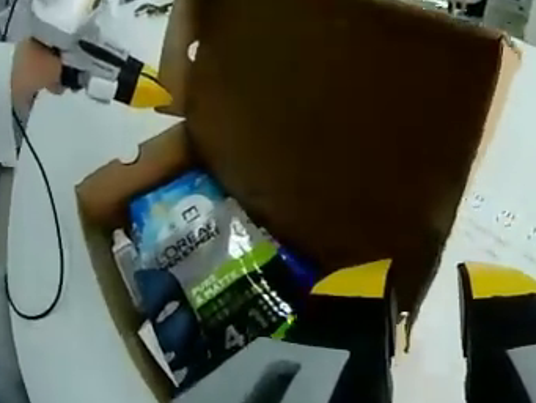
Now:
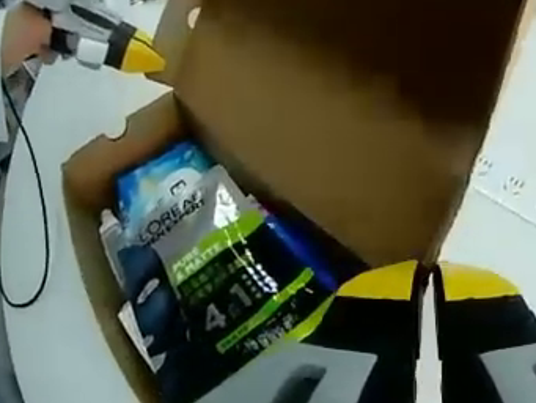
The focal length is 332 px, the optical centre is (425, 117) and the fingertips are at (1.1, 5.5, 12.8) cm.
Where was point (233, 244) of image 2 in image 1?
[248, 273]
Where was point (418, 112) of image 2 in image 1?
[408, 163]
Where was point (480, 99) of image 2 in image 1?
[459, 159]
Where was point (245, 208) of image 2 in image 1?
[258, 239]
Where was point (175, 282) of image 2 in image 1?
[195, 305]
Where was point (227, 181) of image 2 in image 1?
[240, 214]
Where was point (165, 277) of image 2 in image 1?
[185, 300]
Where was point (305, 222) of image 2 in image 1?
[311, 251]
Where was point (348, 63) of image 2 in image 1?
[344, 111]
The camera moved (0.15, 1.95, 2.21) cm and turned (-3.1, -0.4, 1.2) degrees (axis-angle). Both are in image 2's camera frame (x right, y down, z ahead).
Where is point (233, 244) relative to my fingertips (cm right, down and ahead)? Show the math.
In image 1: (248, 273)
Lens distortion: large, but it has little effect on this depth
Corrected for the turn = (248, 273) rotated by (3.1, 0.4, -1.2) degrees = (258, 255)
Shift in x = 258 - 233 = 25 px
Pixels from centre = 258 - 425 = -167 px
Depth = (focal length * move right - pixels from centre * move ahead) / shift = (332 * 0.15 - (-167) * 2.21) / 25 = (49.8 - (-369.07)) / 25 = 418.87 / 25 = 16.8 cm
Right of the camera ~ -11.7 cm
Down from the camera ~ 7.8 cm
From the fingertips = (right, down, depth) - fingertips = (-11.7, 7.8, 16.8) - (1.1, 5.5, 12.8) = (-12.8, 2.3, 4.0) cm
Between the fingers? no
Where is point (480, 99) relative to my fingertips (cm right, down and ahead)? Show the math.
In image 1: (459, 159)
Lens distortion: small
Corrected for the turn = (459, 159) rotated by (3.1, 0.4, -1.2) degrees = (462, 140)
Shift in y = 140 - 99 = 41 px
Pixels from centre = 140 - 117 = 23 px
Depth = (focal length * move down - pixels from centre * move ahead) / shift = (332 * 1.95 - 23 * 2.21) / 41 = (647.4 - 50.83) / 41 = 596.57 / 41 = 14.6 cm
Right of the camera = (x - centre x) * depth / focal length = (480 - 425) * 14.6 / 332 = 2.4 cm
Down from the camera = (y - centre y) * depth / focal length = (99 - 117) * 14.6 / 332 = -0.8 cm
From the fingertips = (right, down, depth) - fingertips = (2.4, -0.8, 14.6) - (1.1, 5.5, 12.8) = (1.3, -6.3, 1.8) cm
Between the fingers? no
